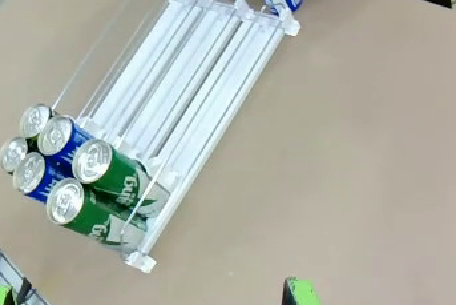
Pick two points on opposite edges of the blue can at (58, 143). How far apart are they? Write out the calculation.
Real size: about 4.9 cm
Edges: (49, 156), (75, 122)
Apparent size = sqrt((75 - 49)^2 + (156 - 122)^2) = 43 px
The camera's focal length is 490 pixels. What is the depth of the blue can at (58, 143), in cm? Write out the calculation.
Depth = focal length * real size / apparent size = 490 * 4.9 / 43 = 55.8 cm
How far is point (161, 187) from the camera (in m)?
0.600
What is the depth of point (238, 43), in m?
0.655
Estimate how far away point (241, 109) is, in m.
0.615
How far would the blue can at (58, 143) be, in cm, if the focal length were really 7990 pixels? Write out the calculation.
Depth = focal length * real size / apparent size = 7990 * 4.9 / 43 = 910.5 cm
